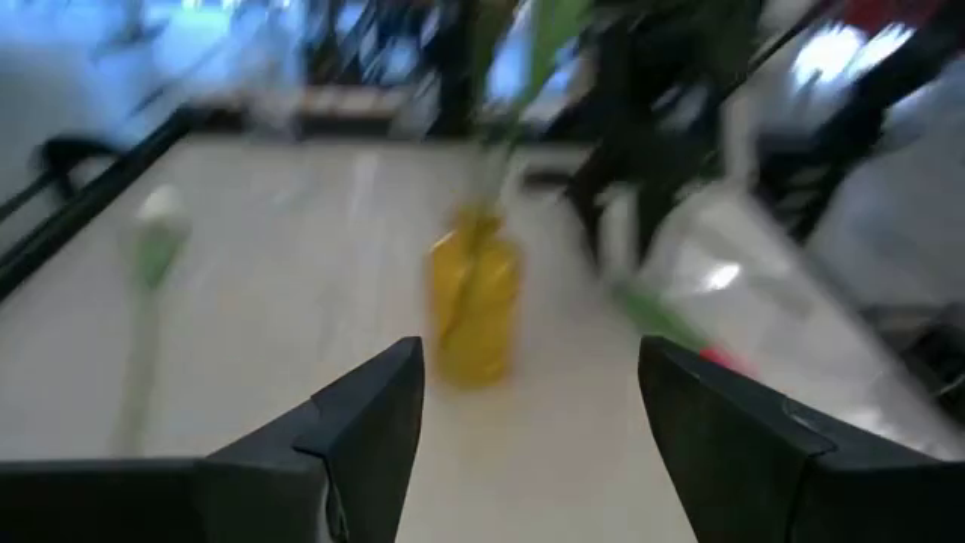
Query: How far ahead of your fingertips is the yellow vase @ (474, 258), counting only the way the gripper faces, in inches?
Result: about 7.9 inches
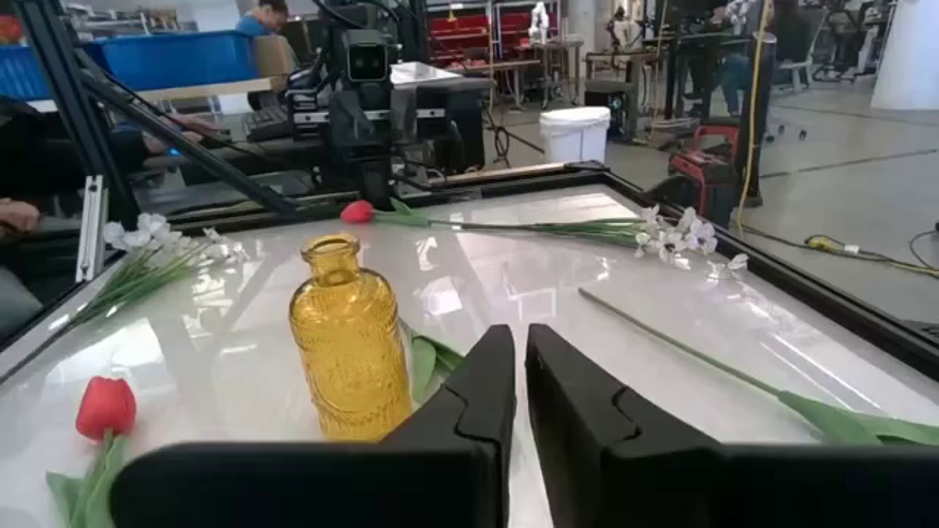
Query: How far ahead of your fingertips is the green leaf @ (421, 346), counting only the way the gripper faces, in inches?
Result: about 9.6 inches
